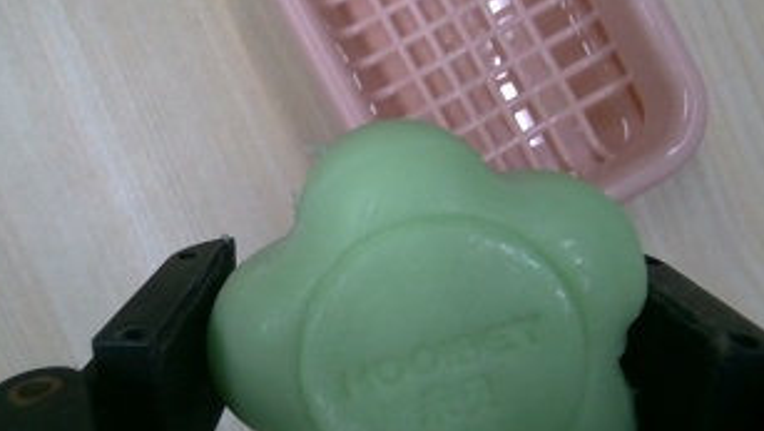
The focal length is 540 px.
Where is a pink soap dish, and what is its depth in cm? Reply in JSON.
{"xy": [496, 36], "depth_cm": 15.2}
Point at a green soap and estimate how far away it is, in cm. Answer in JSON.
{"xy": [419, 327], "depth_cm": 6.7}
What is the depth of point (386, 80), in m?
0.15
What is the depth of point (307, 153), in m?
0.17
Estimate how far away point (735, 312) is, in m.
0.07
